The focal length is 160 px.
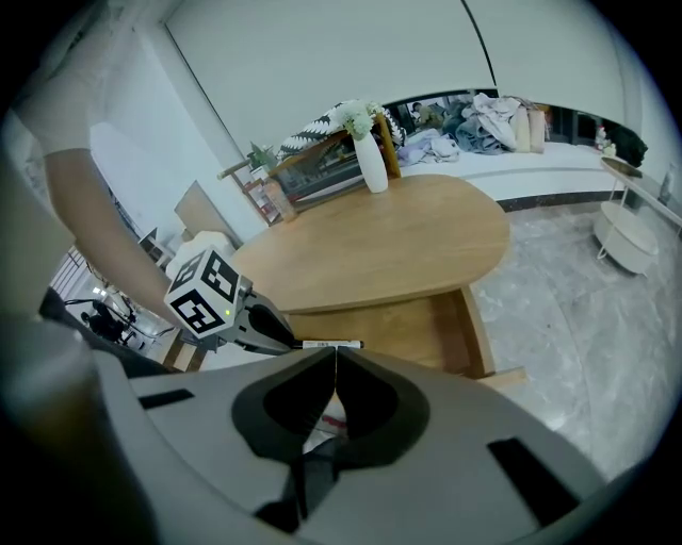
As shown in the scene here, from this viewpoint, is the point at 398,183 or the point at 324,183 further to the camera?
the point at 324,183

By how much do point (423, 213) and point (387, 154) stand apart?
1.161 ft

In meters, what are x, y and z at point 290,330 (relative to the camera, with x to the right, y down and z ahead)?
(-0.085, 0.111, 0.275)

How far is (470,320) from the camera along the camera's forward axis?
0.199 meters

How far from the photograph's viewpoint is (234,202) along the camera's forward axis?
3.476 feet

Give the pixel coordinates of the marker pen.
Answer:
(329, 344)

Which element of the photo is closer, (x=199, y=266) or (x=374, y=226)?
(x=199, y=266)

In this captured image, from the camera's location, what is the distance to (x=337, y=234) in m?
0.418

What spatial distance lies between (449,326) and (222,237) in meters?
1.570

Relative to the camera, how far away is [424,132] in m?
0.780

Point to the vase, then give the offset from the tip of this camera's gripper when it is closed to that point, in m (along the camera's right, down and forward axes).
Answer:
(372, 161), offset (0.113, -0.383, 0.327)

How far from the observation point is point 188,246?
1.222 metres

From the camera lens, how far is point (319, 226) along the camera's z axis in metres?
0.508

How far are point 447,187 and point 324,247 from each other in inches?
14.77

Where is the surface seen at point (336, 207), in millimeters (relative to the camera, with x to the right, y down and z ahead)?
(-5, -225, 564)

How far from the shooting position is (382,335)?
11.99 inches

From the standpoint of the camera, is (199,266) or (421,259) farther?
(421,259)

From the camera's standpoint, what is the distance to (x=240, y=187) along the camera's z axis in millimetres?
658

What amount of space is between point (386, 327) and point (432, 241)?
19.0cm

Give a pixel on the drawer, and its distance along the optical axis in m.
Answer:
(473, 325), 0.189 m
